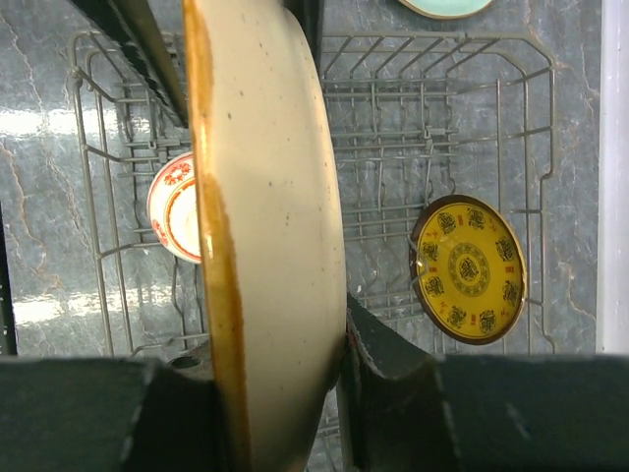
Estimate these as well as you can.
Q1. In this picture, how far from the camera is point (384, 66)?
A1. 43.4 cm

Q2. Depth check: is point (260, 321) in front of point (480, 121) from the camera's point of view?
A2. yes

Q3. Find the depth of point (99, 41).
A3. 35.8 cm

